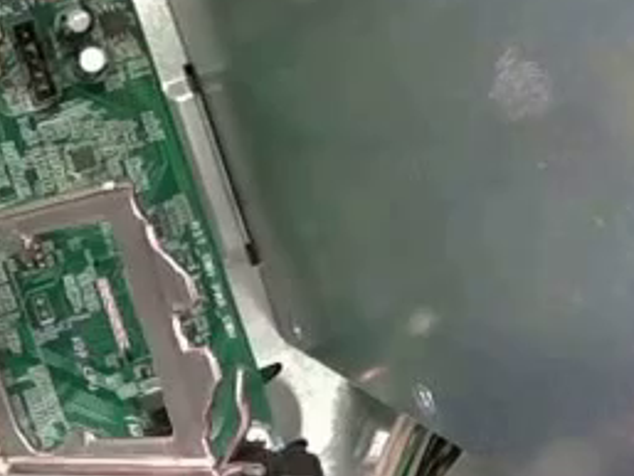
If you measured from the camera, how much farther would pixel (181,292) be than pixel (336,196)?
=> Roughly 51 millimeters
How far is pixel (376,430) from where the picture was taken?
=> Roughly 221 millimeters
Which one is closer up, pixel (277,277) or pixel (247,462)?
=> Pixel (247,462)
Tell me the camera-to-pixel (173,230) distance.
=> Roughly 195 millimeters
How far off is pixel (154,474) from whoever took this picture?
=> Roughly 191 millimeters
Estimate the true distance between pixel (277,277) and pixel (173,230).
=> Roughly 24 millimeters
